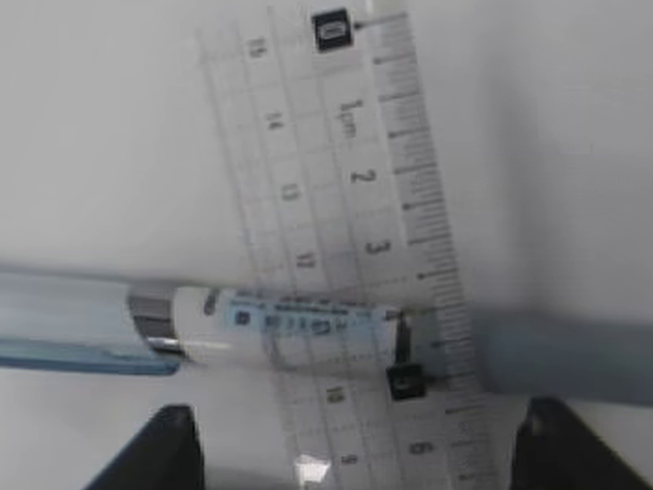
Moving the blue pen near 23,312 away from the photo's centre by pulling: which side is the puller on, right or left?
Left.
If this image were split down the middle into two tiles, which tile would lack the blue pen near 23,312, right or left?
Right.
